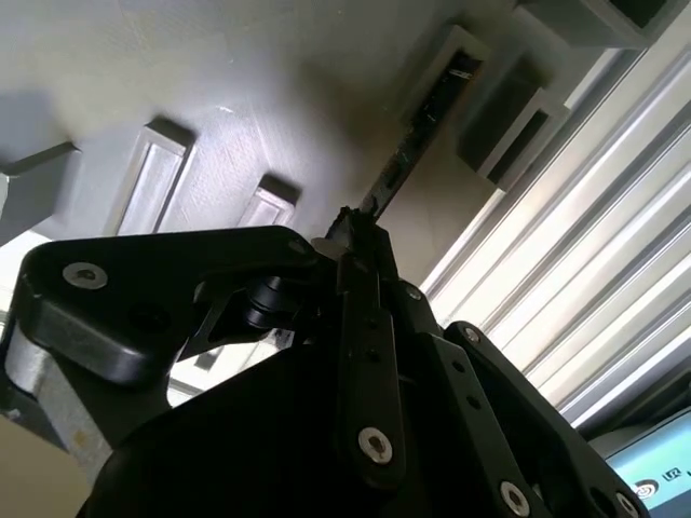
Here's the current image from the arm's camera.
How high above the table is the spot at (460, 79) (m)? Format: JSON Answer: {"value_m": 0.024}
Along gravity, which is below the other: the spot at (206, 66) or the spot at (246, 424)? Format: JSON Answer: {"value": "spot at (206, 66)"}
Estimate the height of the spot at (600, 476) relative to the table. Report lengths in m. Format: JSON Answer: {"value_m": 0.129}
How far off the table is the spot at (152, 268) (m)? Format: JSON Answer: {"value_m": 0.104}
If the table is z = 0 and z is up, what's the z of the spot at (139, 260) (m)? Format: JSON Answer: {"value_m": 0.103}
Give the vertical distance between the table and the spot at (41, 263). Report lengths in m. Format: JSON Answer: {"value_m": 0.113}
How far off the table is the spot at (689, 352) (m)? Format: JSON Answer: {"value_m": 0.000}
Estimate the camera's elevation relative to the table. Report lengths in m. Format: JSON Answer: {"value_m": 0.176}
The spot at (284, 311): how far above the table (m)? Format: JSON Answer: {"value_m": 0.088}
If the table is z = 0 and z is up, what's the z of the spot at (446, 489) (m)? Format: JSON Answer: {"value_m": 0.136}
